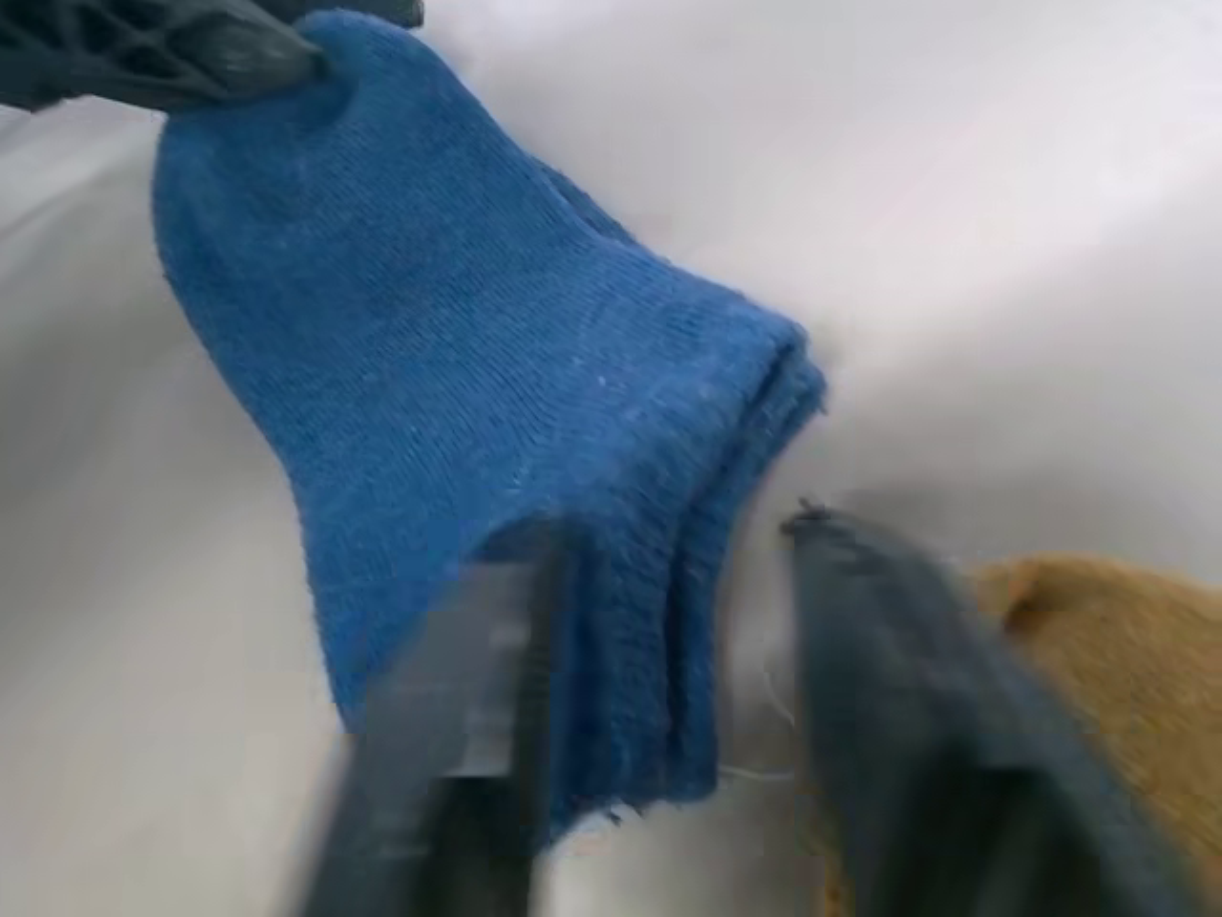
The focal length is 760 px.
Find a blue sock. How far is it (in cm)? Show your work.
Pixel: (461, 358)
Edge pixels: (317, 619), (615, 223)
Size in pixels = √((615 − 317)² + (619 − 223)²) = 496 px
True size ≈ 8.8 cm
Distance from the camera = focal length × true size / size in pixels = 760 × 8.8 / 496 = 13.5 cm
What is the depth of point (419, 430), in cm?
13.0
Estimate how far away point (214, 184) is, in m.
0.155
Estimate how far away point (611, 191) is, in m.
0.169
